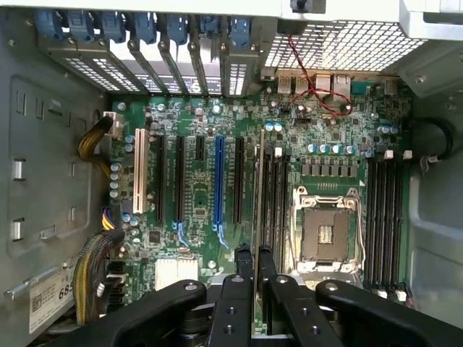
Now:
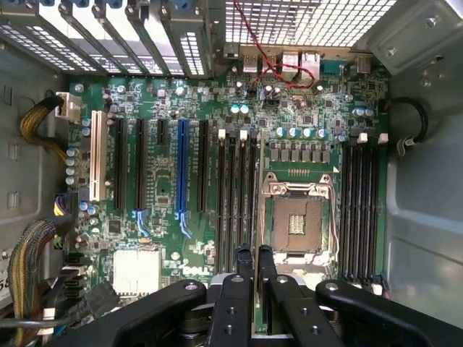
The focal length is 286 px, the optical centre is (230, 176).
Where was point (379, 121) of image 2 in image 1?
[402, 137]
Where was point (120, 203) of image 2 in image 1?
[161, 215]
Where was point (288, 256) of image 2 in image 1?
[317, 264]
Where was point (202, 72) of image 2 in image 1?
[239, 93]
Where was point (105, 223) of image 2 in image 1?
[146, 234]
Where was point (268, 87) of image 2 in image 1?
[300, 107]
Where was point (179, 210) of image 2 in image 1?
[217, 221]
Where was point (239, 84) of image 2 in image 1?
[273, 104]
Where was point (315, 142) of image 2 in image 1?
[342, 158]
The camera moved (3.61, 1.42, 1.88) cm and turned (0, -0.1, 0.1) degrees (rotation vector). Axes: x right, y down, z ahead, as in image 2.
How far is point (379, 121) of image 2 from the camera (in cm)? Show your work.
Same point in image 1: (402, 137)
Lens distortion: small
With the camera's turn undone = (402, 137) rotated by (0, 0.1, -0.1) degrees = (403, 137)
Parallax in x = 403 - 379 = 24 px
Pixels from centre = 403 - 230 = 173 px
Depth = (focal length × move right - pixels from centre × move ahead) / parallax = (286 × 3.61 - 173 × 1.88) / 24 = (1032.46 - 325.24) / 24 = 707.22 / 24 = 29.5 cm
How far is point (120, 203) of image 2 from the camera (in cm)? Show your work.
Same point in image 1: (161, 215)
Lens distortion: small
With the camera's turn undone = (161, 215) rotated by (0, 0.1, -0.1) degrees = (162, 215)
Parallax in x = 162 - 120 = 42 px
Pixels from centre = 162 - 230 = -68 px
Depth = (focal length × move right - pixels from centre × move ahead) / parallax = (286 × 3.61 - (-68) × 1.88) / 42 = (1032.46 - (-127.84)) / 42 = 1160.3 / 42 = 27.6 cm
